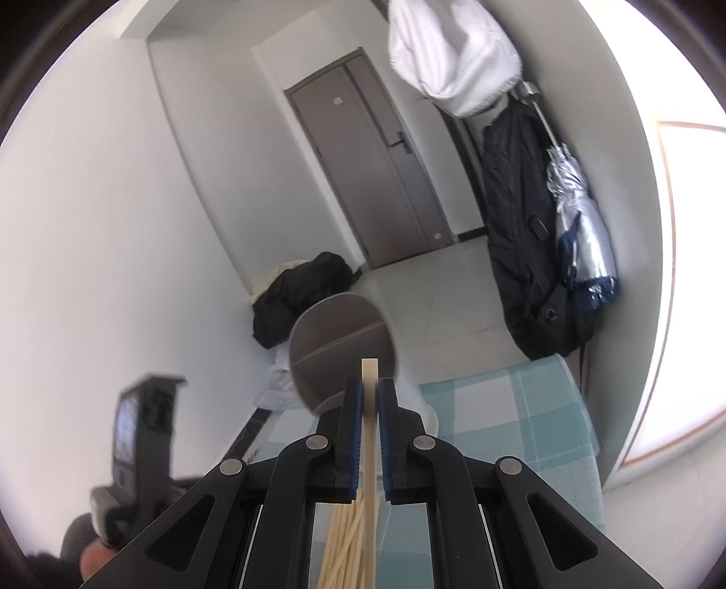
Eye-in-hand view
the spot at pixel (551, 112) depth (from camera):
26.1 centimeters
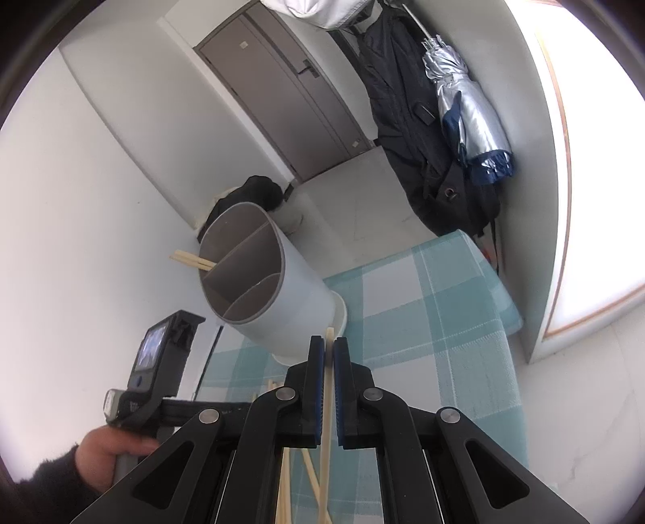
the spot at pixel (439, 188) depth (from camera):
34.7 centimeters
